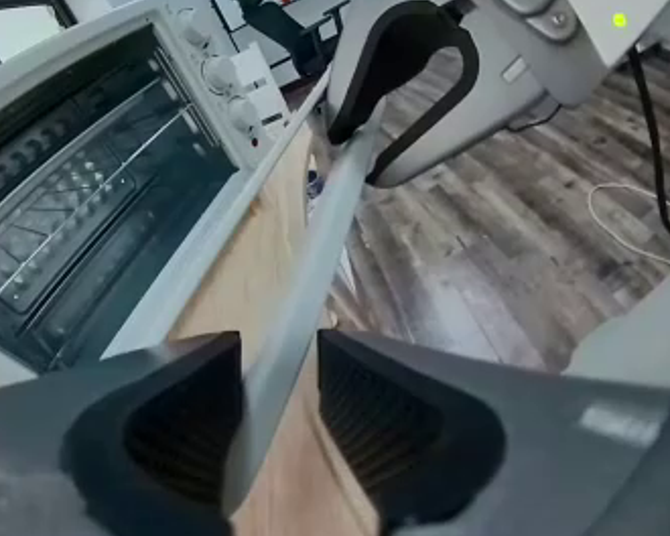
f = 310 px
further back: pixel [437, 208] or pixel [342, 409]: pixel [437, 208]
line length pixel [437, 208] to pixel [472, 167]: 266 mm
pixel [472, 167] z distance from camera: 1255 mm
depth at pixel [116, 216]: 417 mm
